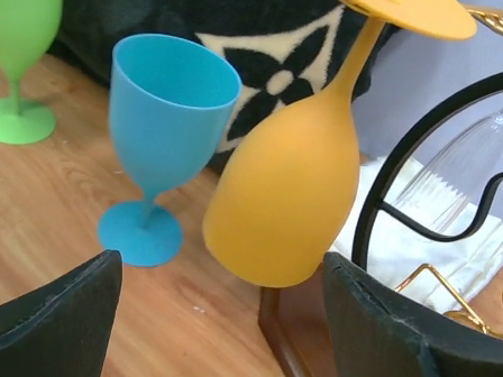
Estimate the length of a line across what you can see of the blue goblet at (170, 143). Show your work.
True size ≈ 18.2 cm
Edges: (160, 263), (179, 39)
Size in pixels = √((179 − 160)² + (263 − 39)²) = 225 px
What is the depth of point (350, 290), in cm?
11.3
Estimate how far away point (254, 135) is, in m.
0.239
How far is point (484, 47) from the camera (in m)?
0.499
